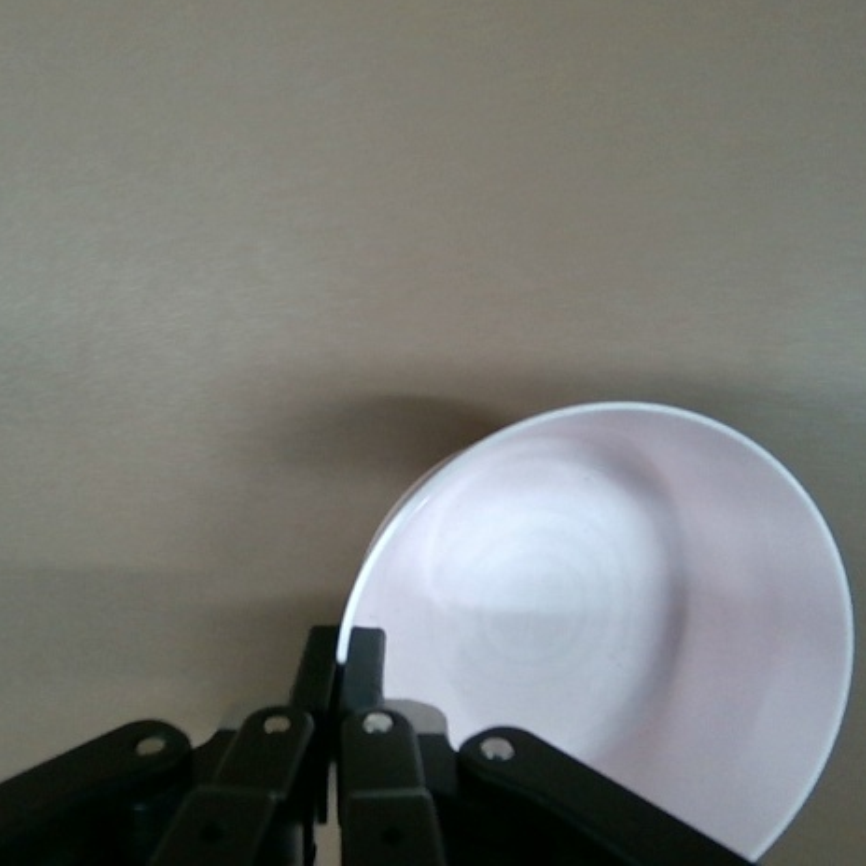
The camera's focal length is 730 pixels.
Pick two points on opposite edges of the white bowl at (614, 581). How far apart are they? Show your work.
Physical span ≈ 11.0 cm
Edge pixels: (396, 509), (848, 684)
Span in the image = √((848 - 396)² + (684 - 509)²) = 485 px
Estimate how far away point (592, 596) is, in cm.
20.0
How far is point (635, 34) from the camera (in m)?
0.199
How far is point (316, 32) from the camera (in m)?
0.197
